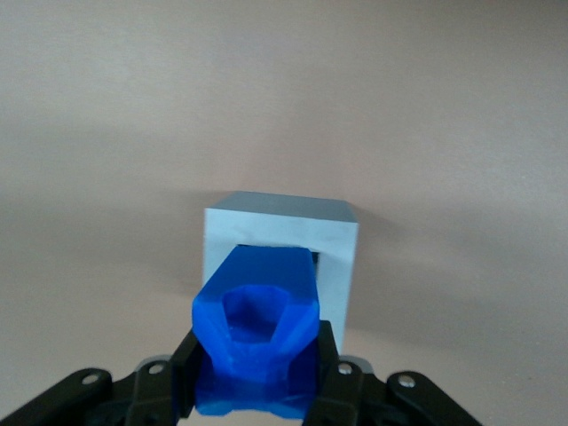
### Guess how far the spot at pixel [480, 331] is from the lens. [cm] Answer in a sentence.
The z-distance from the camera to the spot at pixel [480, 331] is 28.9 cm.

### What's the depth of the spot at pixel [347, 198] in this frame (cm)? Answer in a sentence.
The picture puts the spot at pixel [347, 198] at a depth of 27.5 cm.

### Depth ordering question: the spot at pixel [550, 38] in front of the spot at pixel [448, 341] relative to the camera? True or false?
True

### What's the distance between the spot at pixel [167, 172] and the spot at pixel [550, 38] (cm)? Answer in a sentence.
The direct distance between the spot at pixel [167, 172] and the spot at pixel [550, 38] works out to 30.5 cm.

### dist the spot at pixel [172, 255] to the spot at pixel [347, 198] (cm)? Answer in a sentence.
The distance separating the spot at pixel [172, 255] and the spot at pixel [347, 198] is roughly 15.5 cm.

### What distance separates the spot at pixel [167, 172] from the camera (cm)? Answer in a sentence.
The camera sees the spot at pixel [167, 172] at a depth of 27.8 cm.

